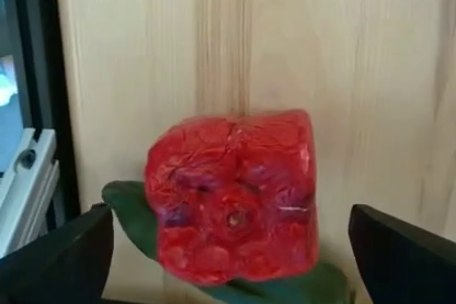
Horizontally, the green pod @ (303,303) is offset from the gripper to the right.
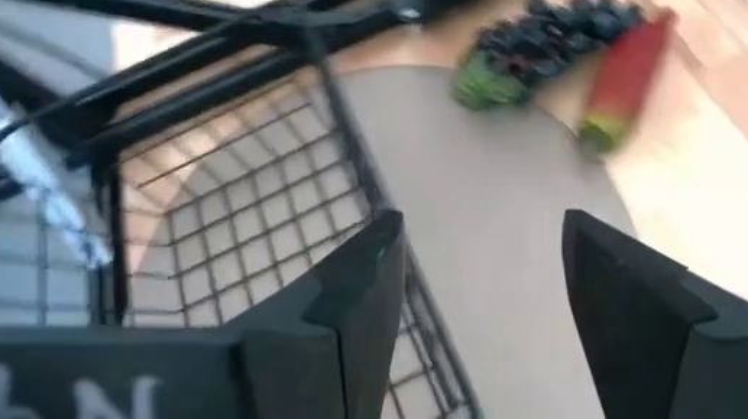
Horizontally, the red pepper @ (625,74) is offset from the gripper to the right.
